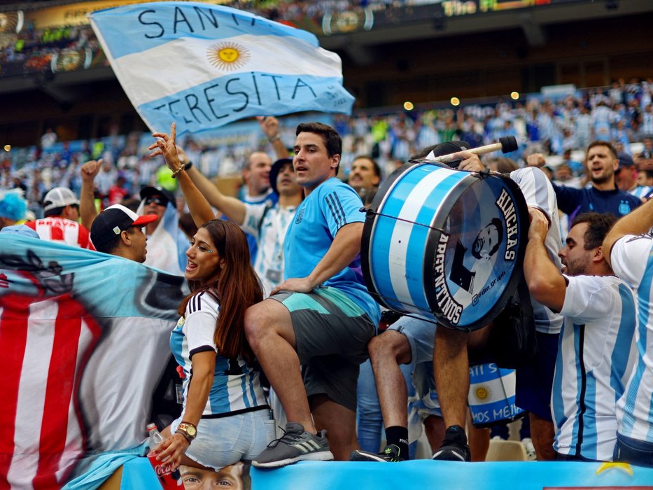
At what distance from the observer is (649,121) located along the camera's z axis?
52.8 ft

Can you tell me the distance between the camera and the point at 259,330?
3696 mm

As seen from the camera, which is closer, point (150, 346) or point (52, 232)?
point (150, 346)

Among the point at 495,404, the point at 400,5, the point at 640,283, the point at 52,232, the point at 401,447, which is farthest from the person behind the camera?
the point at 400,5

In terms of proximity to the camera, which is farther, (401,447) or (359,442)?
(359,442)

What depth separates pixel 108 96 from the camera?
30514 mm

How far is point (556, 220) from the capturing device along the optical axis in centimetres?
377

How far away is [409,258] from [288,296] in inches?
32.9

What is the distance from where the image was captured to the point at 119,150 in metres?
24.9

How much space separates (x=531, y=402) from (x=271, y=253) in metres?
2.61

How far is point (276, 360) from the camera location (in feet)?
12.1

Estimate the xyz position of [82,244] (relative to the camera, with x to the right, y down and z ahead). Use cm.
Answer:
(-172, 0, 572)

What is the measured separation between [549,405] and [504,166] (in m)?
2.28

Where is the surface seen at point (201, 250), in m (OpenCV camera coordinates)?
(-0.59, 0.03, 3.88)

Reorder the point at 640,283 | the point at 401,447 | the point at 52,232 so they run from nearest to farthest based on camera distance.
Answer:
the point at 640,283 → the point at 401,447 → the point at 52,232

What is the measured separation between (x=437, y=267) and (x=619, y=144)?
35.1 feet

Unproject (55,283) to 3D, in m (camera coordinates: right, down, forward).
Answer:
(-1.38, 0.19, 4.15)

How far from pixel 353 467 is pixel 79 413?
1487 millimetres

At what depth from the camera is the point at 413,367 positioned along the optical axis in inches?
175

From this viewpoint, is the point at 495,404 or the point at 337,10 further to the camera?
the point at 337,10

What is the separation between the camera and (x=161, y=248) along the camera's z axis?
6.28m

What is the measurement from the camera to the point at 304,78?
6213 mm

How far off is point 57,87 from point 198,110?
25.6m
